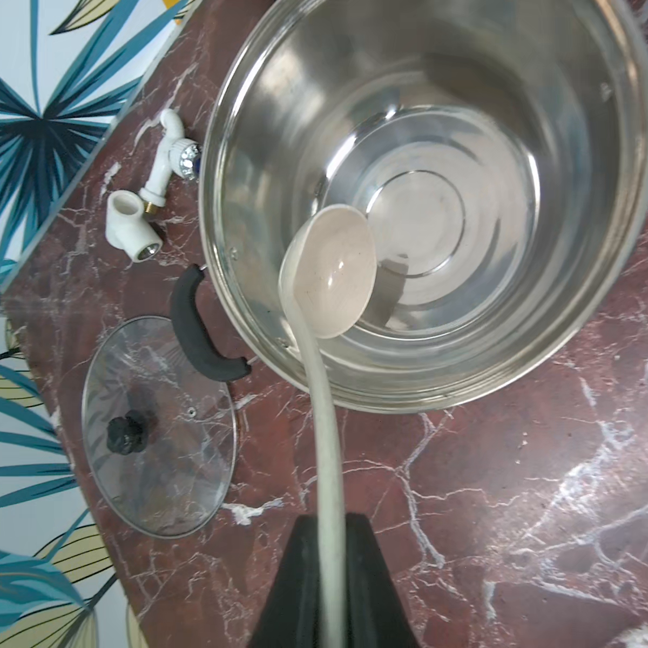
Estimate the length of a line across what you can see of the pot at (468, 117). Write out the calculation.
Actual size ≈ 25.4 cm
Opposite edges: (200, 206), (646, 206)
Size in pixels = 646 - 200 = 446 px
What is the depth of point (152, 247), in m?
0.42
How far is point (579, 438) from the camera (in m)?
0.27
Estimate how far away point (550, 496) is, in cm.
28.2
